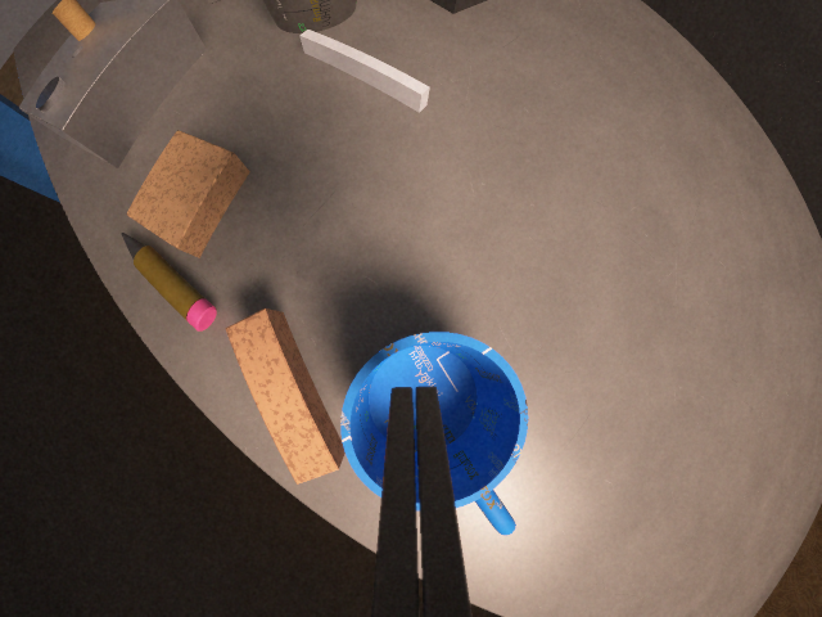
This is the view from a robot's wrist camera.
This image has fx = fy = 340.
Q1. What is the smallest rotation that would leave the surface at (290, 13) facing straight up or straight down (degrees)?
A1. around 83 deg

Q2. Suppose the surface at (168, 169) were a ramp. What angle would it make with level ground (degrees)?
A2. around 0 deg

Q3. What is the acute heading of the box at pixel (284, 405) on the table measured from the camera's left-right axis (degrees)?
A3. around 66 deg

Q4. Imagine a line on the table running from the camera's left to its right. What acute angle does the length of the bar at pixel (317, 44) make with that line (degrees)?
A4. around 37 deg

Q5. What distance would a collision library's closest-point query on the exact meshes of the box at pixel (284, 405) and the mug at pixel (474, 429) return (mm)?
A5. around 16 mm

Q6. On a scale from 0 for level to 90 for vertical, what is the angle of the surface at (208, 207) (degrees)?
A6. around 89 deg

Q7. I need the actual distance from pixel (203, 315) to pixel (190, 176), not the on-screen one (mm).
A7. around 81 mm

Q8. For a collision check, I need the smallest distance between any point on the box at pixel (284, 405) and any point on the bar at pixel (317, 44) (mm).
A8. around 152 mm

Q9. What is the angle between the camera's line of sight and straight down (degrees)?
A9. around 6 deg

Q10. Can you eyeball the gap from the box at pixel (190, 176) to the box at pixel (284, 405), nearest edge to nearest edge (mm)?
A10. around 57 mm

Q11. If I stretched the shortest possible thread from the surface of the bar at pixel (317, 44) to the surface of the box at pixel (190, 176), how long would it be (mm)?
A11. around 98 mm

